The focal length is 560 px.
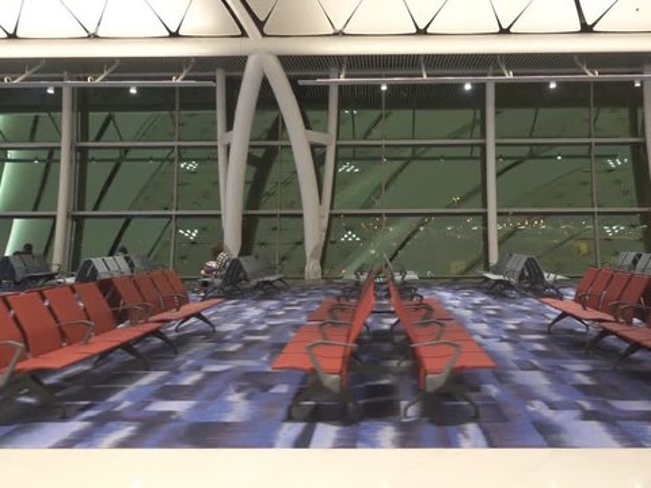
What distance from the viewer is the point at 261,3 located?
12105 mm

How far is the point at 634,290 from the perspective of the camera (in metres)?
5.96

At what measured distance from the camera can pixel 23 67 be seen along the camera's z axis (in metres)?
17.9

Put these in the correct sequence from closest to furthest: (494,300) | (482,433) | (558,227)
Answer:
(482,433) → (494,300) → (558,227)

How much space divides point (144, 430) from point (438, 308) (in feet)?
12.1

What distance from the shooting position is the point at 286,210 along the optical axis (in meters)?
16.9

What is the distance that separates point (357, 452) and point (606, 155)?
15.8 meters

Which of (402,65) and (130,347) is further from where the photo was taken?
(402,65)

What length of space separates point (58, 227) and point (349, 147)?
8914 mm

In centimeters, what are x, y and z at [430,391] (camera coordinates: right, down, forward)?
(73, 102, 381)

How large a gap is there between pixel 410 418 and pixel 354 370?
154 cm

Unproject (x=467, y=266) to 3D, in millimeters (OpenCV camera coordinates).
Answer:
(4247, 671, 16437)

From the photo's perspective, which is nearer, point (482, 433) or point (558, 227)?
point (482, 433)

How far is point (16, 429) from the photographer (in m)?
3.95

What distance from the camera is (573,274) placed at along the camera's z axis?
1595 centimetres

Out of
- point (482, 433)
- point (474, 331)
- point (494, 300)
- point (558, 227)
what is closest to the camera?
point (482, 433)

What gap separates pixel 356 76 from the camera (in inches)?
675

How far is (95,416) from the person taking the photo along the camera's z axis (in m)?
4.21

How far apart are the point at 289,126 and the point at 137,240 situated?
6188 mm

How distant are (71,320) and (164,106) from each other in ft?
45.2

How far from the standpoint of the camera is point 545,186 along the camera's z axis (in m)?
16.2

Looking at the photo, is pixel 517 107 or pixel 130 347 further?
pixel 517 107

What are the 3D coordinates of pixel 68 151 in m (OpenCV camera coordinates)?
(-7.62, -2.77, 17.28)
